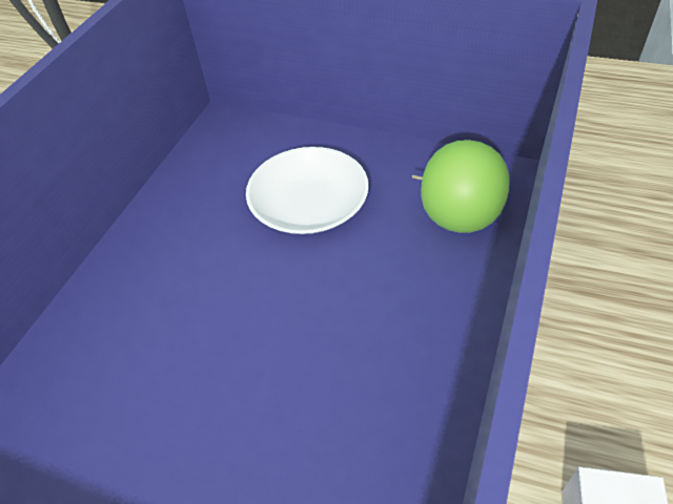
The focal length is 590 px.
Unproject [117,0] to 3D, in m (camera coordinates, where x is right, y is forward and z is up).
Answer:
(-0.192, 0.522, 0.221)

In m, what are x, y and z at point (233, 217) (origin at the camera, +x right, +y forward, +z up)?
(-0.099, 0.575, 0.033)

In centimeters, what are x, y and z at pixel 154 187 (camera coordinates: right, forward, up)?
(-18.7, 61.0, 6.6)

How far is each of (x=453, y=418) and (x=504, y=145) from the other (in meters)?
0.296

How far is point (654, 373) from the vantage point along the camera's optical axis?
1.468 ft

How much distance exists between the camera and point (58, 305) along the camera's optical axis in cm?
52.1

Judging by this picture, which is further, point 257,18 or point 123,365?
point 257,18

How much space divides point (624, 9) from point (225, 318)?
8.557 feet

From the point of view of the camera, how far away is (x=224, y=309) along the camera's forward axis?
1.664ft

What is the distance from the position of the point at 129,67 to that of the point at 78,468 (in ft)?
1.149

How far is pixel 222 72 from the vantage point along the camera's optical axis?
2.165 feet

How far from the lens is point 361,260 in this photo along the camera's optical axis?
53.1cm

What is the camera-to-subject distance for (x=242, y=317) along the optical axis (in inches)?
19.70

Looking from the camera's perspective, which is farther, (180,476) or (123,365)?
(123,365)

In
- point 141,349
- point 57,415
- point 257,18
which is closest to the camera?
point 57,415

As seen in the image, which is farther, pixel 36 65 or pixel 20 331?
pixel 20 331

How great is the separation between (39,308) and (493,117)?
452 millimetres

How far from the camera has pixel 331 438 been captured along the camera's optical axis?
0.428 meters

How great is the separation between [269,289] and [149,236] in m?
0.138

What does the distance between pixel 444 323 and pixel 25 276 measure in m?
0.346

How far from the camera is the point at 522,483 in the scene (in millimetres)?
403

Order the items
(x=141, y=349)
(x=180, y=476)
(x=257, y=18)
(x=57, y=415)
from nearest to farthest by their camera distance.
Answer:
(x=180, y=476) < (x=57, y=415) < (x=141, y=349) < (x=257, y=18)

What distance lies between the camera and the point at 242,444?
43.0 centimetres
